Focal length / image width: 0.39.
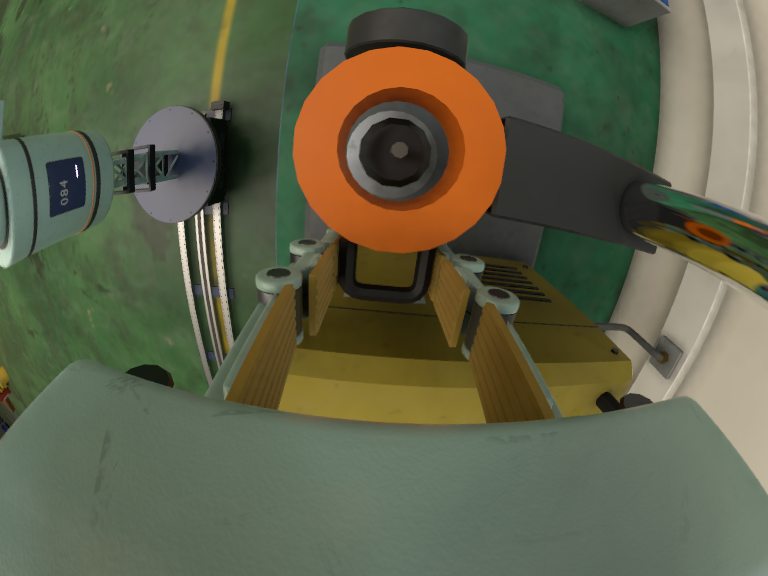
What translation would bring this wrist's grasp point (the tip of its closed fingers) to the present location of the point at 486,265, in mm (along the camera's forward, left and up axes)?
(172, -131, 14)

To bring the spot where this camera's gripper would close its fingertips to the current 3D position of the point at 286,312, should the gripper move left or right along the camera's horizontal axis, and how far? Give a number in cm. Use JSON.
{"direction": "left", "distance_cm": 3.7}

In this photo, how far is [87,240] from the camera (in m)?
1.273

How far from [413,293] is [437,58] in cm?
14.3

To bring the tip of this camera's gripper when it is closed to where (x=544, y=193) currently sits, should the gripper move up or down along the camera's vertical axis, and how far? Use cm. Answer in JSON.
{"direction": "up", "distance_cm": 4.0}

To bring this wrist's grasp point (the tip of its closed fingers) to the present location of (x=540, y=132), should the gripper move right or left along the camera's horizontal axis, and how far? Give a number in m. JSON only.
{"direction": "right", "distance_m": 0.087}

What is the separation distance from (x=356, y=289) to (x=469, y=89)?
138 millimetres

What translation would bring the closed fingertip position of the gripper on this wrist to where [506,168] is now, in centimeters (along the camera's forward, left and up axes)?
(-5.2, -6.7, 5.1)

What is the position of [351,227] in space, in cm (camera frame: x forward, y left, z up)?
(16.2, 1.8, 3.3)

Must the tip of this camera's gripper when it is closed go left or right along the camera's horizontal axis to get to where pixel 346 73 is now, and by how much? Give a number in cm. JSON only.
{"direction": "left", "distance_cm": 2.0}

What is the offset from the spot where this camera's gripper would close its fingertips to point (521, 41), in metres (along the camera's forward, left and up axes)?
(0.127, -0.216, 0.375)

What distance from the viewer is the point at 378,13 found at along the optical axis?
0.481 feet

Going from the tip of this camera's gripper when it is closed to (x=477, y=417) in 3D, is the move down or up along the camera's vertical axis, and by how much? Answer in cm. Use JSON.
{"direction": "down", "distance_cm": 10.6}

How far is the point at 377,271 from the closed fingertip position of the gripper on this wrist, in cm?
11.2

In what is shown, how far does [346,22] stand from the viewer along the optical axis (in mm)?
321

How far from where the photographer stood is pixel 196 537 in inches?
0.60

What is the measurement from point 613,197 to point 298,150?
19.7cm

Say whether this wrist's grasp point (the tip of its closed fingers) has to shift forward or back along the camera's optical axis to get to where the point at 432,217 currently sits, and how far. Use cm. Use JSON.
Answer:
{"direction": "back", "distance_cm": 4.0}

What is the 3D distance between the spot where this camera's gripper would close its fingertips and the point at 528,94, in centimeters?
34.8

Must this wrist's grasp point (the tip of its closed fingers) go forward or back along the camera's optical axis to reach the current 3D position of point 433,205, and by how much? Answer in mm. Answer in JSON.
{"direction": "back", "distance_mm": 43}
